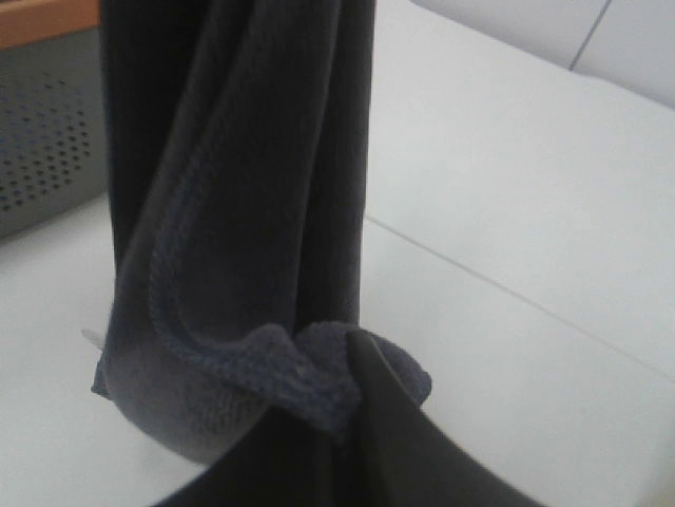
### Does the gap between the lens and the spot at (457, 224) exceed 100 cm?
no

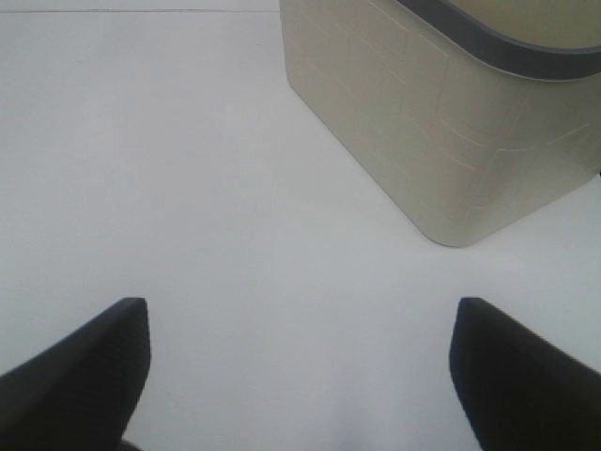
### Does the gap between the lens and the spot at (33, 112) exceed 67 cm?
no

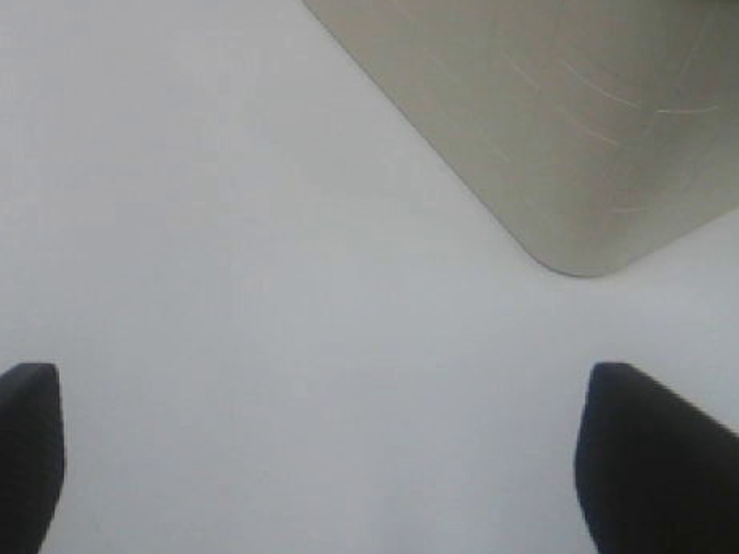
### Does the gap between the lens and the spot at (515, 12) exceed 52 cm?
no

